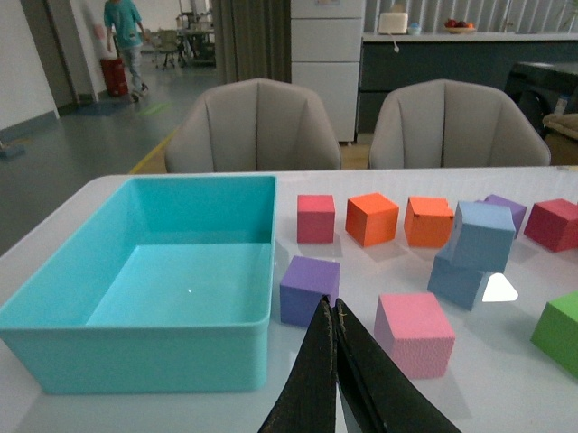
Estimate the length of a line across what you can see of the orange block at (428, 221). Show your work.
Physical span ≈ 7.8 cm
Edge pixels: (427, 246), (430, 197)
Span in pixels = √((430 - 427)² + (246 - 197)²) = 49 px
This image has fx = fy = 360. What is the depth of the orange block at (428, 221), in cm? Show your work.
Depth = focal length × physical span / span in pixels = 360 × 7.8 / 49 = 57.3 cm
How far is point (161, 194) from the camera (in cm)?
57.6
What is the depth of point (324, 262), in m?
0.436
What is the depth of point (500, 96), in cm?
101.8
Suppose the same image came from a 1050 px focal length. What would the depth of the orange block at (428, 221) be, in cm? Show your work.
Depth = focal length × physical span / span in pixels = 1050 × 7.8 / 49 = 167.1 cm
